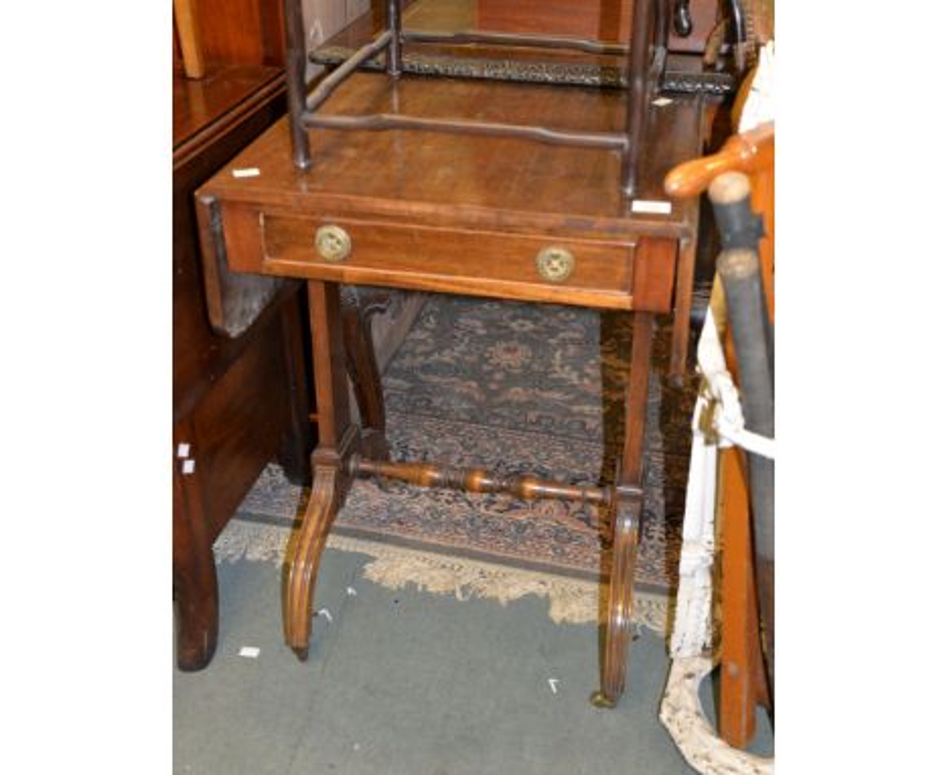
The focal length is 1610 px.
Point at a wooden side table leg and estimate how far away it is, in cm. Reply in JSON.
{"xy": [625, 520], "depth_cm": 219.5}
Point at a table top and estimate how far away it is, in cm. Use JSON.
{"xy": [475, 163], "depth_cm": 195.6}
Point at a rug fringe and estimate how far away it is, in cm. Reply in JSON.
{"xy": [447, 577], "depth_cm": 250.0}
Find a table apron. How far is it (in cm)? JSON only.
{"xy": [455, 260], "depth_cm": 191.1}
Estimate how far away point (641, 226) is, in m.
1.82
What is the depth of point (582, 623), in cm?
240.6
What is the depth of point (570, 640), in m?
2.38
